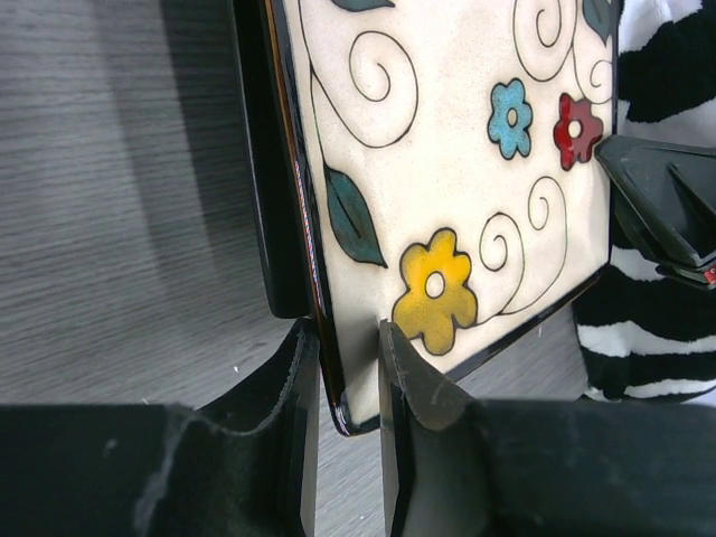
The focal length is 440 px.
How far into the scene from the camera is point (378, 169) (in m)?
0.142

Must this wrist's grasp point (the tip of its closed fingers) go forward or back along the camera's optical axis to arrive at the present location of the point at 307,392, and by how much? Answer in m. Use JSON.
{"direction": "back", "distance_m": 0.060}

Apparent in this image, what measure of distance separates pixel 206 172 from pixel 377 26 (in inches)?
3.00

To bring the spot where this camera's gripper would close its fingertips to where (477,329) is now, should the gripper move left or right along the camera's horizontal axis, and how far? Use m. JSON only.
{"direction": "right", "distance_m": 0.053}

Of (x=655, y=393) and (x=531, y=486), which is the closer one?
(x=531, y=486)

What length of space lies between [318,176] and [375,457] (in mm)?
174

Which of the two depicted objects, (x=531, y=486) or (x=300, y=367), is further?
(x=300, y=367)

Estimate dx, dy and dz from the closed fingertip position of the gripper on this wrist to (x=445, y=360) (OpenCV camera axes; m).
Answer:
(0.037, 0.017, 0.023)

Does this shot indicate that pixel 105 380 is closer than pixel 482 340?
Yes

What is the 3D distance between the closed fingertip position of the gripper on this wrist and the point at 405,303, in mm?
22

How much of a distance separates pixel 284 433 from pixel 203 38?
0.141 m

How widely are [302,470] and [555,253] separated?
182 millimetres

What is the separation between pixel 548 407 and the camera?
1.34 inches

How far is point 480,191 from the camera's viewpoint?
0.587 ft

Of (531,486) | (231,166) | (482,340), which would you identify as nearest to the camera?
(531,486)

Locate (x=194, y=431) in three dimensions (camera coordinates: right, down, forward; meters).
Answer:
(-0.014, 0.014, 0.038)

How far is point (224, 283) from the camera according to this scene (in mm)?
168

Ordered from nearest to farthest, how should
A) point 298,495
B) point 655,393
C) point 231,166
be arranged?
point 298,495 < point 231,166 < point 655,393

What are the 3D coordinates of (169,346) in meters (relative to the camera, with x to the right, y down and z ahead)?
(-0.068, 0.027, 0.158)

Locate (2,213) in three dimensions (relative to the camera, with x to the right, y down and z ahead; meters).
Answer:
(-0.100, -0.016, 0.122)

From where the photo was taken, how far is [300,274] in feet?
0.452

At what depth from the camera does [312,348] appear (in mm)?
110

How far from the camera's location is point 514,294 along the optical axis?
199 mm

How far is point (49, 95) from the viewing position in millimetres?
125

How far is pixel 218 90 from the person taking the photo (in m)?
0.156

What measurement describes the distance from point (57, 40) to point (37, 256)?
0.205 ft

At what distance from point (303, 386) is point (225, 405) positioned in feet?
0.058
